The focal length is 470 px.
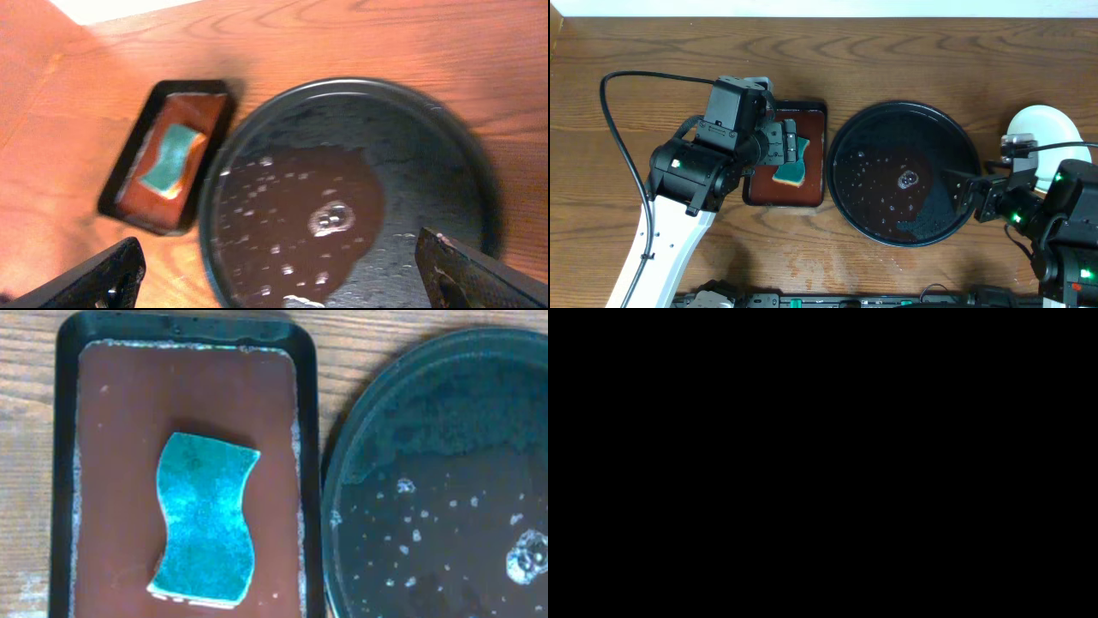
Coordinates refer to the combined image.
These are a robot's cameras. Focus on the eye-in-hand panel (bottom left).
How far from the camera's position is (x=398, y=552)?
1.245 feet

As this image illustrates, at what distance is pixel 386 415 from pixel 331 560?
130 millimetres

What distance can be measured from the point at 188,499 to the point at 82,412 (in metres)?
0.105

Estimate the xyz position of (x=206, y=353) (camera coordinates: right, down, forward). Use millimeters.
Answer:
(-54, -87, 376)

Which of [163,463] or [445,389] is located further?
[445,389]

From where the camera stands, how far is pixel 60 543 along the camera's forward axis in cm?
32.6

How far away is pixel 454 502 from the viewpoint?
0.398 meters

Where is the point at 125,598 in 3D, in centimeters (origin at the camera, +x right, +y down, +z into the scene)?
(-10.8, 9.8, 33.3)

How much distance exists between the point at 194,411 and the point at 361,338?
0.530 ft

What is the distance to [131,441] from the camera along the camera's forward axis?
353mm

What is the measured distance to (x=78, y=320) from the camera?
0.345m

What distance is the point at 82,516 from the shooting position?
33.7 centimetres

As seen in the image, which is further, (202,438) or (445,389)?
(445,389)

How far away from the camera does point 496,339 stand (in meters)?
0.423

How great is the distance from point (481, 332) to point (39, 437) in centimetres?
37.7

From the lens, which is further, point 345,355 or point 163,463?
point 345,355

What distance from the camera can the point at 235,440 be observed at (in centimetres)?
37.0

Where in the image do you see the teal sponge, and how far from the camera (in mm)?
(206, 518), 335 mm
